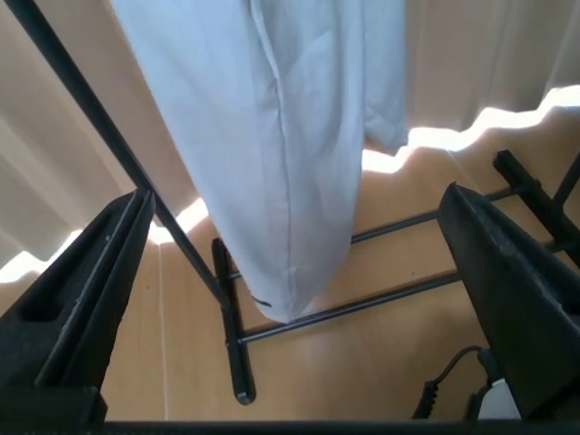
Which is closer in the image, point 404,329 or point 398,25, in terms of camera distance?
point 398,25

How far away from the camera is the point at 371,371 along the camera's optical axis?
770 millimetres

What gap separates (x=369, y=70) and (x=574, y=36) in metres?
0.683

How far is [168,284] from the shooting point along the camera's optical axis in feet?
3.224

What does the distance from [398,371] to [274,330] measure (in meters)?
0.256

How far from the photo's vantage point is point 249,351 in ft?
2.719

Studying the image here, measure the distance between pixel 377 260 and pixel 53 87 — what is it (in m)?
0.769

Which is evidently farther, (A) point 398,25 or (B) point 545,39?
(B) point 545,39

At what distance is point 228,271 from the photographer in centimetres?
94.4

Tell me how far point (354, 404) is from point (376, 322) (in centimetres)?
16.7

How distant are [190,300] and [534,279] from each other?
90.0cm

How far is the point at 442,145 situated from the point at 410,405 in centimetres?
66.1

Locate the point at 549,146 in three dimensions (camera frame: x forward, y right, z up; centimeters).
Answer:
(102.1, 64.2, 17.7)

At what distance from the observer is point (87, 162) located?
90.0cm

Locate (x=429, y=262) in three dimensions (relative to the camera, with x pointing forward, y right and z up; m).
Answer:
(0.889, 0.302, -0.099)

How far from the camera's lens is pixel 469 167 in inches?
40.32

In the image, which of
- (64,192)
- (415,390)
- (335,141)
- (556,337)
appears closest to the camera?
(556,337)

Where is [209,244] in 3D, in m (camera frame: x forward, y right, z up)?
(1.025, -0.215, -0.070)

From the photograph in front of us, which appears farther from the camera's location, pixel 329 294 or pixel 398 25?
pixel 329 294

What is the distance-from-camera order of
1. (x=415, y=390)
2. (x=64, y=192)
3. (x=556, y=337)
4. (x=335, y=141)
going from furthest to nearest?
1. (x=64, y=192)
2. (x=415, y=390)
3. (x=335, y=141)
4. (x=556, y=337)

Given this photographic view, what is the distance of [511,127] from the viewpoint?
107.0 centimetres

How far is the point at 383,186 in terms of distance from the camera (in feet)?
3.382

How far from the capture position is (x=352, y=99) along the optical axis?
0.462m
